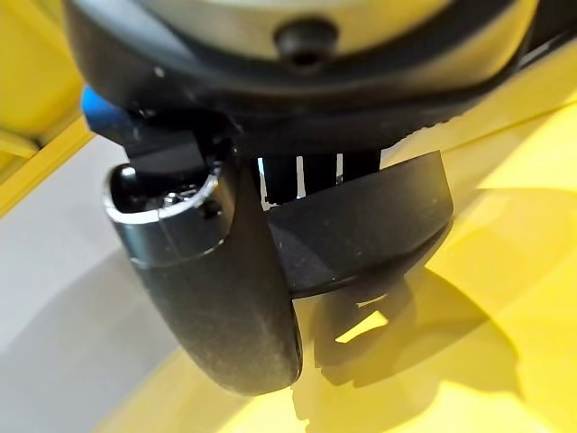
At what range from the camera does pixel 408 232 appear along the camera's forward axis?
0.100m

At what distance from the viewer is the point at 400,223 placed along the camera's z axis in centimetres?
9.9

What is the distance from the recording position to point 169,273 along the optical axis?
6.1 centimetres

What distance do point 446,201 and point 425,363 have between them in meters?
0.065

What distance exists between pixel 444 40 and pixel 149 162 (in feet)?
0.189

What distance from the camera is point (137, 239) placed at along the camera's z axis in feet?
0.188

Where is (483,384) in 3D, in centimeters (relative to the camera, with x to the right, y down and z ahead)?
(6.6, 5.3, 9.0)

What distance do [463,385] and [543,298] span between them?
4.2 cm

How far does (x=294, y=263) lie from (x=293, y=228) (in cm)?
1.2

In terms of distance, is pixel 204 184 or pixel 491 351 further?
pixel 491 351

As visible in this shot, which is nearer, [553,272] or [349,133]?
[349,133]

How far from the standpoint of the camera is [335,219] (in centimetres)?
9.5

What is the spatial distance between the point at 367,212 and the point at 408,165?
0.025 meters

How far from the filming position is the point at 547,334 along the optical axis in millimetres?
87

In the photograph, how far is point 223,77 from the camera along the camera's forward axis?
45mm

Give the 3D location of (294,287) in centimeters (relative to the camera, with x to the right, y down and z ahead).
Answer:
(0.2, 2.1, 9.0)

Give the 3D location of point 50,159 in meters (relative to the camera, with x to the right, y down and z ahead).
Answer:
(-0.417, -0.117, 0.482)

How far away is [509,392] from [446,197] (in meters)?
0.068

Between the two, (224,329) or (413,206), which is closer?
(224,329)

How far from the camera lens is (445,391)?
0.319ft

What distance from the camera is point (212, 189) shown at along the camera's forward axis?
0.183 feet
